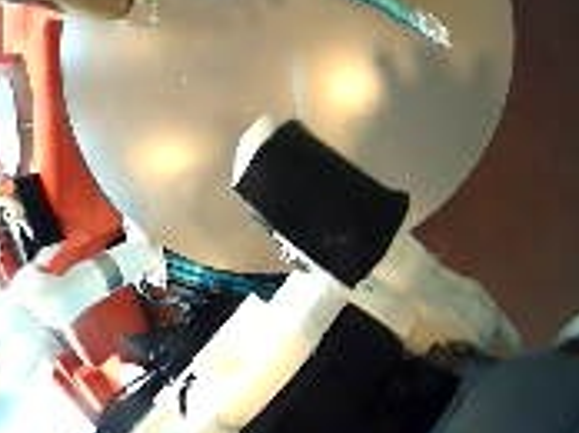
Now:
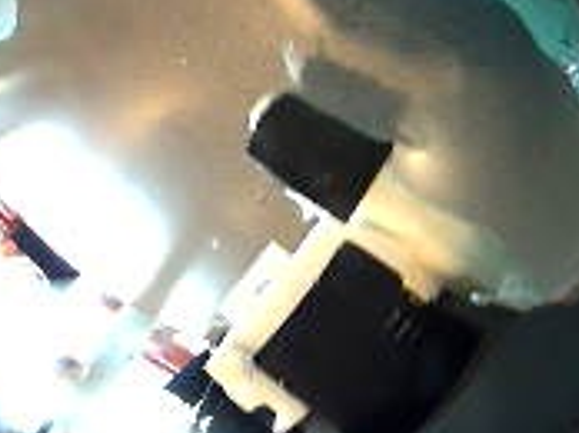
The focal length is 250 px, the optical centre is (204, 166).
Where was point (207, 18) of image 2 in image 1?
[313, 6]
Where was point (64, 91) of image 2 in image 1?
[238, 17]
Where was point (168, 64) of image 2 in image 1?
[295, 16]
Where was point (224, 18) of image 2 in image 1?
[318, 7]
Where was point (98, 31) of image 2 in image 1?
[272, 0]
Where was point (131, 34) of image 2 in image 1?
[286, 4]
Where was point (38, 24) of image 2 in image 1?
out of view
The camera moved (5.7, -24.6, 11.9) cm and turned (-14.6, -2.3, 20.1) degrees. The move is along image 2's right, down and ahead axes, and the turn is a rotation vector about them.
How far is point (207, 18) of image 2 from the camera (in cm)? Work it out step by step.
Same point in image 1: (313, 6)
Lens distortion: too large to triangulate
Depth by eye: about 8.0 cm
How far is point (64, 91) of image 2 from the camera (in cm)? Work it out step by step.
Same point in image 1: (238, 17)
Lens distortion: too large to triangulate
Depth by eye: about 14.0 cm
